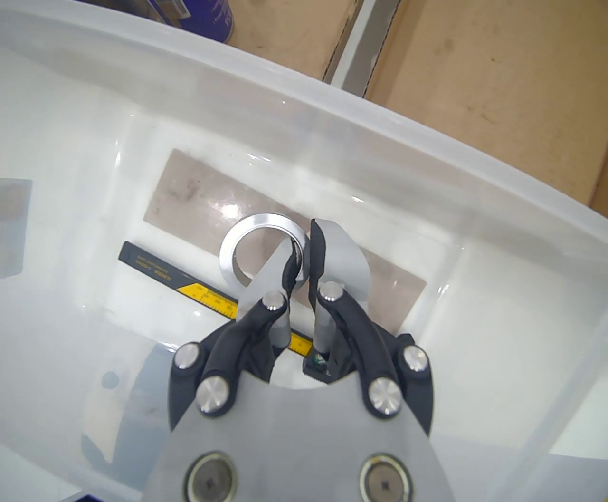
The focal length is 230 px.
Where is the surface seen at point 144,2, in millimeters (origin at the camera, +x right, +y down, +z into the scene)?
(-105, -158, 133)

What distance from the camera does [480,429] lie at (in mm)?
191

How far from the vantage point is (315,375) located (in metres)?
0.166

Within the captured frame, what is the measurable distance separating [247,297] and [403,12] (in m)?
0.215

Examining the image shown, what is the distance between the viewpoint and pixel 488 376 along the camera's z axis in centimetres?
18.4

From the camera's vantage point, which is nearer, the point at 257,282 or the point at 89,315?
the point at 257,282

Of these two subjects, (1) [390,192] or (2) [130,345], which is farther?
(2) [130,345]

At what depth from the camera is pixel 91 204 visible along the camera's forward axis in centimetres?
16.8

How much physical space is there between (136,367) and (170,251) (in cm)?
10.8

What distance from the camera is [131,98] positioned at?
158mm

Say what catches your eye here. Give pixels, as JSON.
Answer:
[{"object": "metal ring", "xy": [227, 259]}, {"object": "clear bin", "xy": [427, 138]}]

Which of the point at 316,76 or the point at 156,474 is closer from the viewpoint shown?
the point at 156,474

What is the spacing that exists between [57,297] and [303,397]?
9.51 inches

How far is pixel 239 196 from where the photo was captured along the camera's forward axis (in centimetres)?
16.5

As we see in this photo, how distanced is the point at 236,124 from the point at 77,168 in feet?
0.435

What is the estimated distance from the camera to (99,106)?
0.523 feet

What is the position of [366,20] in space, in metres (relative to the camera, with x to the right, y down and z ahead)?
(0.044, -0.153, 0.148)

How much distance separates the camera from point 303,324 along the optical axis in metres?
0.177
